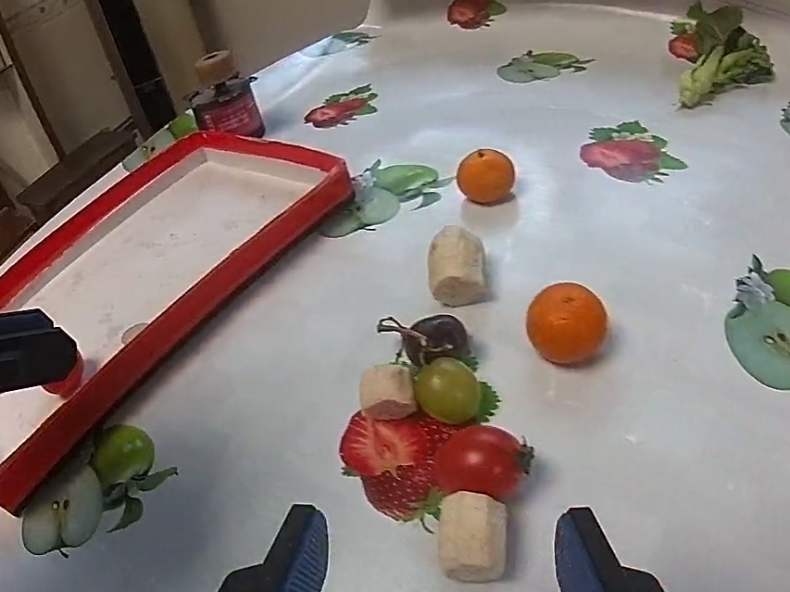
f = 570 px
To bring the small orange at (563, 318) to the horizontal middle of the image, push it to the left.
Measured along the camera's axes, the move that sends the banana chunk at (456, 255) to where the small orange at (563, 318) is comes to 44 mm to the right, 35 mm down and 39 mm back.
